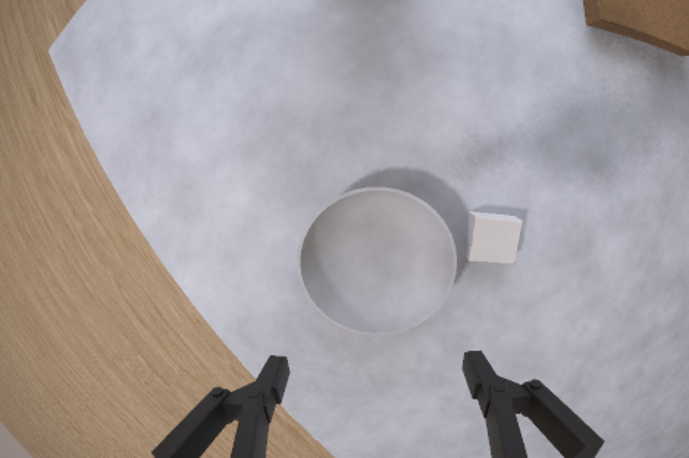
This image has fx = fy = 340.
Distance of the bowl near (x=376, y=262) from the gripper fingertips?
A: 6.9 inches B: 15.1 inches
A
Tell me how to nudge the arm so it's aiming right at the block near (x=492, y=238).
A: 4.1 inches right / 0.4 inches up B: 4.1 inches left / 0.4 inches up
A
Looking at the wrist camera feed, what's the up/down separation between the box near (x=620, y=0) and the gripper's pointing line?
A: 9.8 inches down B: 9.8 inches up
B
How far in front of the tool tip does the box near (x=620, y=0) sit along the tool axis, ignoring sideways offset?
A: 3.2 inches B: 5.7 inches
B
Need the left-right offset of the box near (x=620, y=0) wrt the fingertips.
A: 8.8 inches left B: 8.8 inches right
B
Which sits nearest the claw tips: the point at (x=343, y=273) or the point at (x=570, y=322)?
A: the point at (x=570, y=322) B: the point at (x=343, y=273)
B
